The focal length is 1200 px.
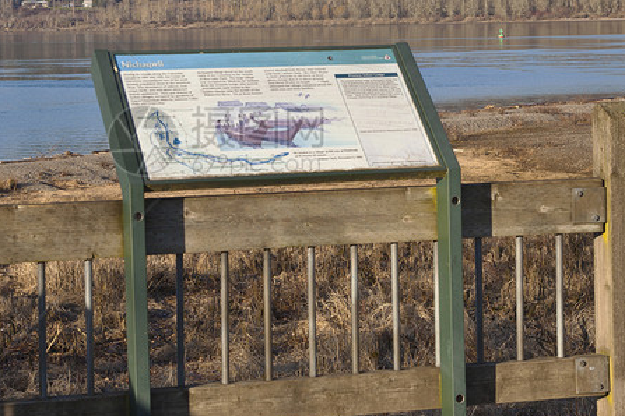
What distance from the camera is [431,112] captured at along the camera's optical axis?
16.2 feet

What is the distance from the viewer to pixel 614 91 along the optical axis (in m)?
55.6

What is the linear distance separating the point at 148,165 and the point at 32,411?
40.2 inches

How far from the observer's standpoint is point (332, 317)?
353 inches

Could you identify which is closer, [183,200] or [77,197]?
[183,200]

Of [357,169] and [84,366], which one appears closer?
[357,169]

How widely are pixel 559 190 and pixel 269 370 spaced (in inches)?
55.6

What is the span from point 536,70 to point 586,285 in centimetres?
6998

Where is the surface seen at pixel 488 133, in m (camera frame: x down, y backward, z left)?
(-1.89, -30.62, -4.41)

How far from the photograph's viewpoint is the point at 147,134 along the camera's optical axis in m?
4.60

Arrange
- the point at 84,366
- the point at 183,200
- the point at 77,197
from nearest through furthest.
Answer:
the point at 183,200 → the point at 84,366 → the point at 77,197

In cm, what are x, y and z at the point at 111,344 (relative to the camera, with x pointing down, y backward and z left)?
(98, -858, 144)

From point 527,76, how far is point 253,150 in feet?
230

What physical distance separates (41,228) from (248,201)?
2.61 ft

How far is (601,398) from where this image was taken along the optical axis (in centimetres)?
528

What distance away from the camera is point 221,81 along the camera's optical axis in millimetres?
4805

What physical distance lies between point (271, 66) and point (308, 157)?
0.46 metres

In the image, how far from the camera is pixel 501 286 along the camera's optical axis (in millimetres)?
10248

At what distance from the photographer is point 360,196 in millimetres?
4777

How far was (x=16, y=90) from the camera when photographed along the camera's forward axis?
70965 millimetres

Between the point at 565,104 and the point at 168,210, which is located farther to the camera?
the point at 565,104

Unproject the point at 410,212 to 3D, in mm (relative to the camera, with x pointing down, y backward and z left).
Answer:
(18, -4871, -390)

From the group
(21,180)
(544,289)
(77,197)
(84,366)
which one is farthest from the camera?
(21,180)
